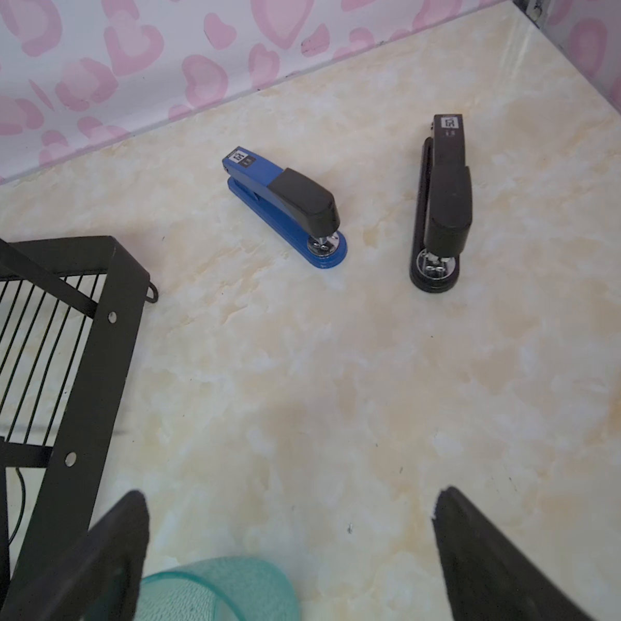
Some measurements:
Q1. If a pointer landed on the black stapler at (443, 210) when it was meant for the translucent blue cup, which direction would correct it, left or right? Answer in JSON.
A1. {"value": "left"}

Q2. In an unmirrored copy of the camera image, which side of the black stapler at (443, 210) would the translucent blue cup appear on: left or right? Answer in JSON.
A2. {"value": "left"}

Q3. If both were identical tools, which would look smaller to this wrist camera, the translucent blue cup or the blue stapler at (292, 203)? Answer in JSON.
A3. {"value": "the blue stapler"}

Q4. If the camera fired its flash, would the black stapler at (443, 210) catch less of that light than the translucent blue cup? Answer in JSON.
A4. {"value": "yes"}

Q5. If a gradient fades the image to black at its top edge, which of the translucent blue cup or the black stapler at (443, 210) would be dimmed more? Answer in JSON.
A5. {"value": "the black stapler"}

